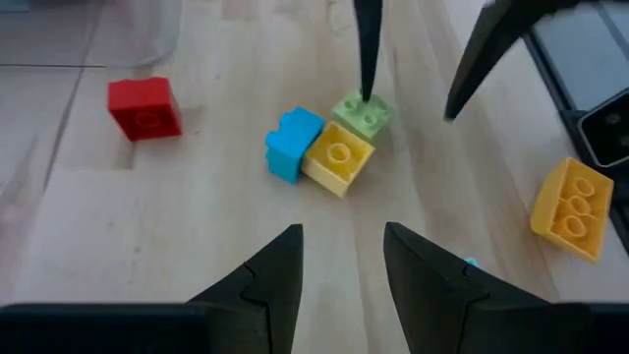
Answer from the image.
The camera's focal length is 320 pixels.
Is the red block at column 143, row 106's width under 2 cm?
no
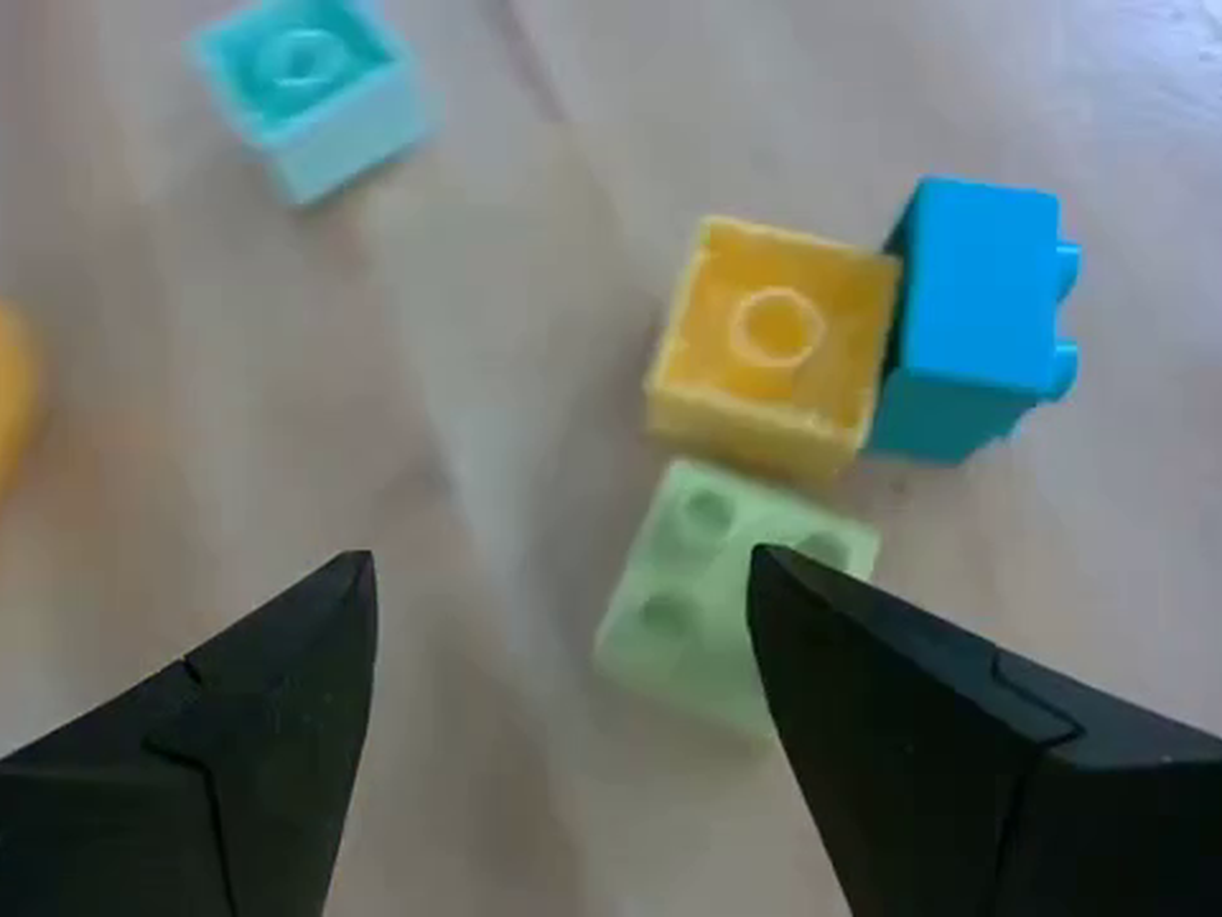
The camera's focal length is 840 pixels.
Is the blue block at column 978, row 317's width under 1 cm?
no
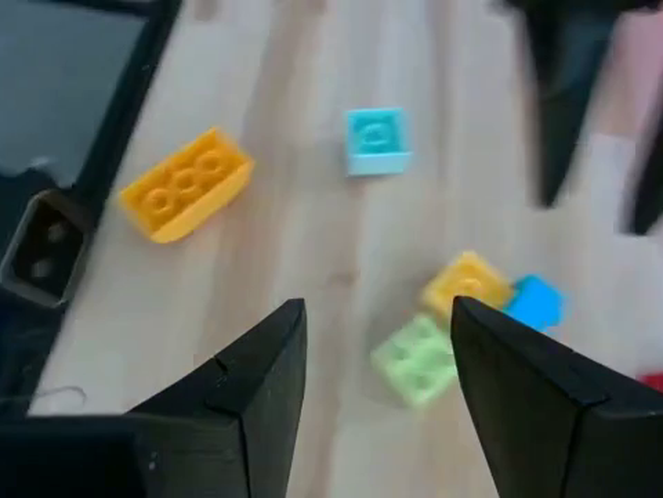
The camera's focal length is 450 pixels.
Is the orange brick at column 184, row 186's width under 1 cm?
no
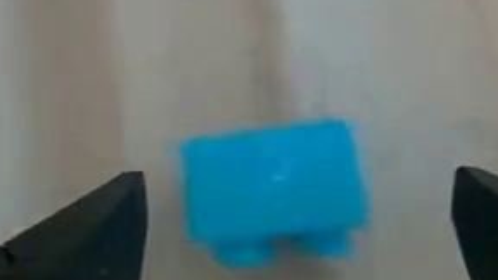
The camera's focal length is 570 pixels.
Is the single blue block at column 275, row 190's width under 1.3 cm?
no
